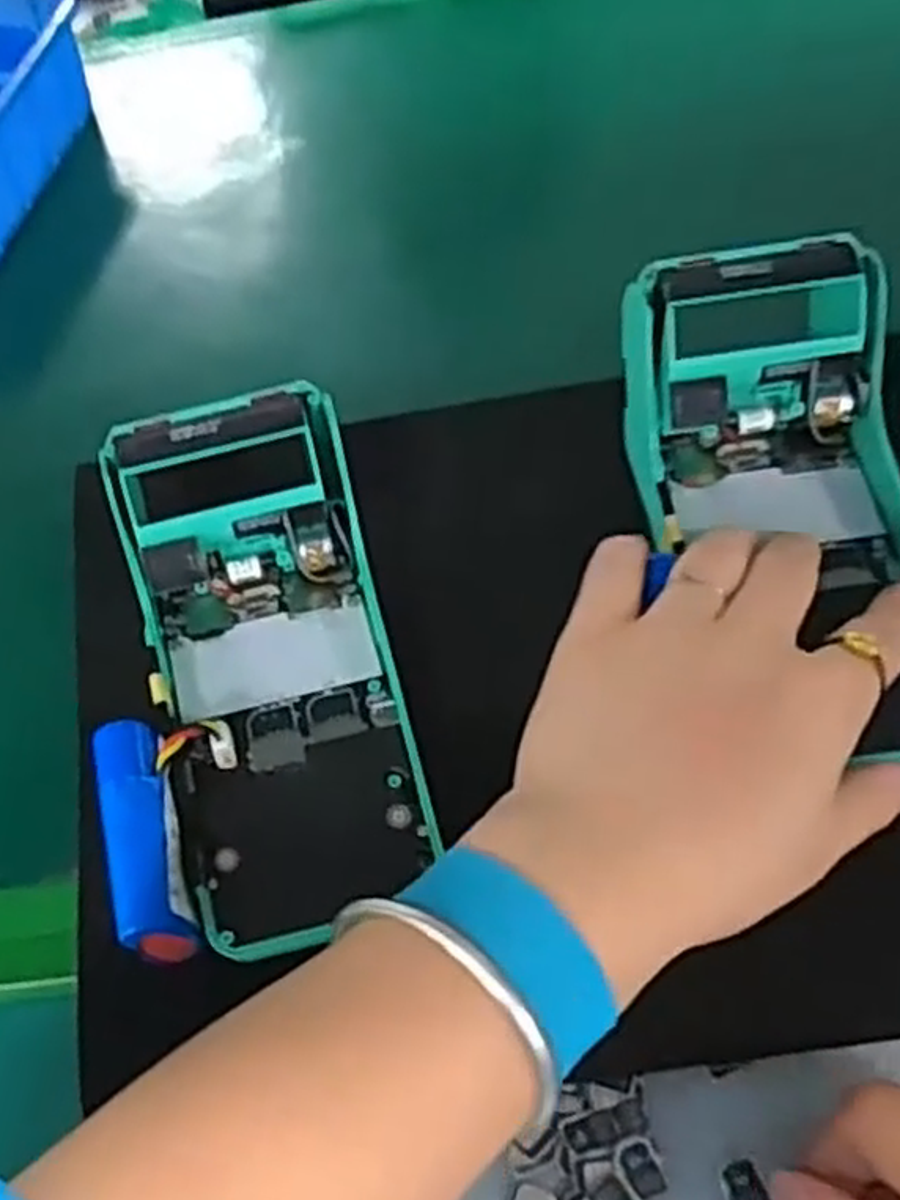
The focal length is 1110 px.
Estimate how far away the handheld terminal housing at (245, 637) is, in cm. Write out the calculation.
Endpoints: (162, 413), (296, 951)
Physical size ≈ 16.7 cm
Apparent size = √((296 - 162)² + (951 - 413)²) = 554 px
Depth = focal length × physical size / apparent size = 1110 × 16.7 / 554 = 33.5 cm
